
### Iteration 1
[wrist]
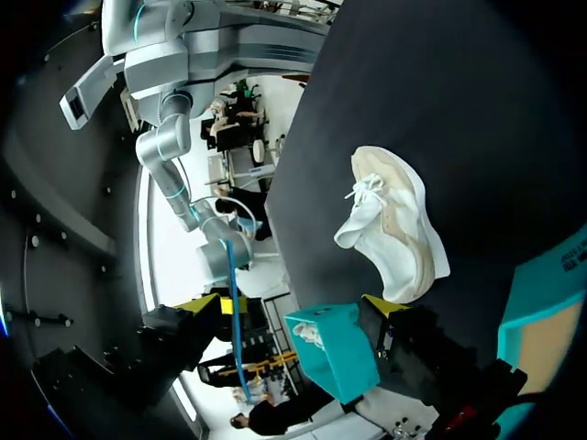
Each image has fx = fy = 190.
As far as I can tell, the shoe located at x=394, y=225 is 24 cm from the camera.
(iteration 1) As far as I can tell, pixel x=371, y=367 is 43 cm from the camera.
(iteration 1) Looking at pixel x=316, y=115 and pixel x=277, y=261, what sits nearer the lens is pixel x=316, y=115.

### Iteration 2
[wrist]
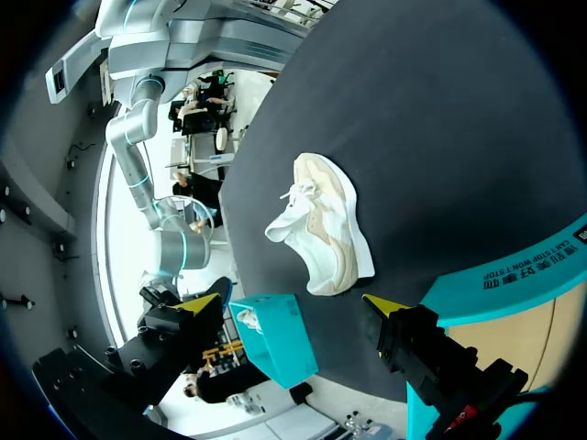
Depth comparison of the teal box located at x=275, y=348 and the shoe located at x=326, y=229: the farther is the teal box.
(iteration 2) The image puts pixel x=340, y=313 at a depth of 42 cm.
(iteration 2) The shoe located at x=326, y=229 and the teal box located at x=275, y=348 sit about 41 cm from each other.
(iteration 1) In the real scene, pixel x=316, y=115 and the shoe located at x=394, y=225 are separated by 43 cm, point to point.
